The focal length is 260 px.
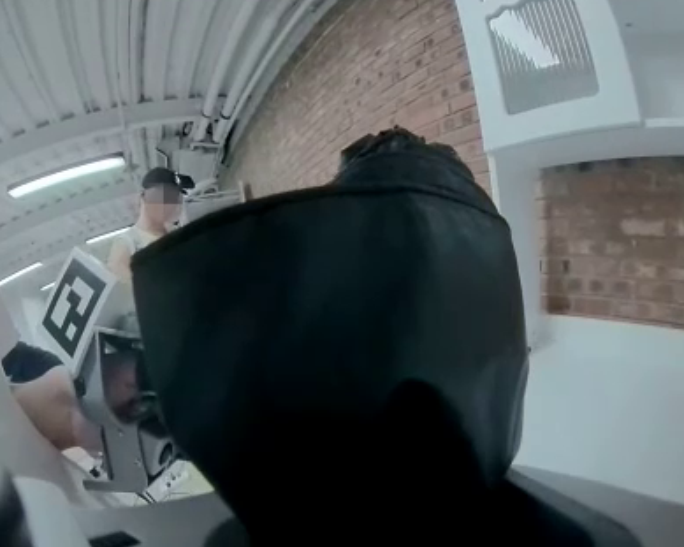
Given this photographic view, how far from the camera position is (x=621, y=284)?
467 mm

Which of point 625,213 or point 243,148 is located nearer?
point 625,213

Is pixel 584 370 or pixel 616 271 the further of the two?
pixel 616 271

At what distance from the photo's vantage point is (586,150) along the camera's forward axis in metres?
0.410

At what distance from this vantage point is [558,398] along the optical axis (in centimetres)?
35.5

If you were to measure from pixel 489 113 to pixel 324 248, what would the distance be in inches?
22.82

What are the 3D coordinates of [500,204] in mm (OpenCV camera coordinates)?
(311, -155, 487)

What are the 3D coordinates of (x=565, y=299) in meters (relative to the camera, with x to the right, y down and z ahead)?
(0.652, 0.050, 0.612)

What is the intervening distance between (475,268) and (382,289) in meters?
0.032

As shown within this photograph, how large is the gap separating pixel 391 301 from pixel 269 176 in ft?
8.160

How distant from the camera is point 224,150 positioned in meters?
3.133

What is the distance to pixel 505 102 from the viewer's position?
1.417 feet

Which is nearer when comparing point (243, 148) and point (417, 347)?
point (417, 347)

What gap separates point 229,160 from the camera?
3390 mm

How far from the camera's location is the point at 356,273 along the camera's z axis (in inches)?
2.74

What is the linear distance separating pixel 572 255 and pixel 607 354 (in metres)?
0.306

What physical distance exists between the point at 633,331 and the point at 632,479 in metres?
0.445

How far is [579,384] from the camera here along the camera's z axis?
0.366 m

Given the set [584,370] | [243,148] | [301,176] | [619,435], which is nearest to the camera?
[619,435]

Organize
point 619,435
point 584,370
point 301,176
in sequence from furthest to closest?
point 301,176, point 584,370, point 619,435

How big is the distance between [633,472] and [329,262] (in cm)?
46.4

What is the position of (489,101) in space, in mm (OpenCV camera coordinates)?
(265, -362, 455)

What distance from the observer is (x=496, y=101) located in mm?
442
